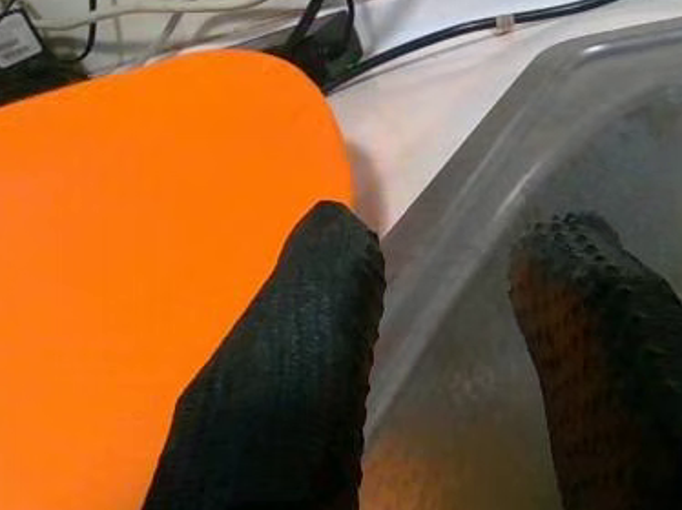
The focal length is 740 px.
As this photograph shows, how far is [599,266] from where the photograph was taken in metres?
0.081

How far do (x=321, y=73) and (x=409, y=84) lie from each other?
6.9 cm

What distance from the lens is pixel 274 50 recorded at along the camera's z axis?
1.406ft

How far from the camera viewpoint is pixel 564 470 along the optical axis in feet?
0.259

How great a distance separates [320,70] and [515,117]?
0.177 metres

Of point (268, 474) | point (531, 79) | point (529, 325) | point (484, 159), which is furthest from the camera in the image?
point (531, 79)

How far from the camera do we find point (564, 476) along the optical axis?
0.259ft

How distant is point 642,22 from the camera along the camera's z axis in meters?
0.316

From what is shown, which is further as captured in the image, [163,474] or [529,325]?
[529,325]

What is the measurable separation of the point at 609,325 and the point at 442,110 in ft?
0.883

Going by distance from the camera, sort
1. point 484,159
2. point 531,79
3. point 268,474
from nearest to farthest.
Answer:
point 268,474, point 484,159, point 531,79

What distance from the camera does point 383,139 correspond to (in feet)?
1.075

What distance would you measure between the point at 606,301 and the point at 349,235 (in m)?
0.031

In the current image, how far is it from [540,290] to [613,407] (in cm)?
2.4

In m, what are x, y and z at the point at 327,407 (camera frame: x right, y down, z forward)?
(-0.001, 0.013, 0.064)

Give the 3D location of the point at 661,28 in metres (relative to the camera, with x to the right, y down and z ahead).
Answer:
(0.140, -0.099, 0.297)

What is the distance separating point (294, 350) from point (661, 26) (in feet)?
0.961

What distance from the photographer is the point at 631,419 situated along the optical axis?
0.064 meters

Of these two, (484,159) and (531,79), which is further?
(531,79)

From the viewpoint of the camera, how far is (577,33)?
0.339 meters

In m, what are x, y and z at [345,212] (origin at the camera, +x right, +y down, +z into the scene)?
(0.001, -0.006, 0.097)

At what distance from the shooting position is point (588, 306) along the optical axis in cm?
7.6

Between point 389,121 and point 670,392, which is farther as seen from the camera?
point 389,121
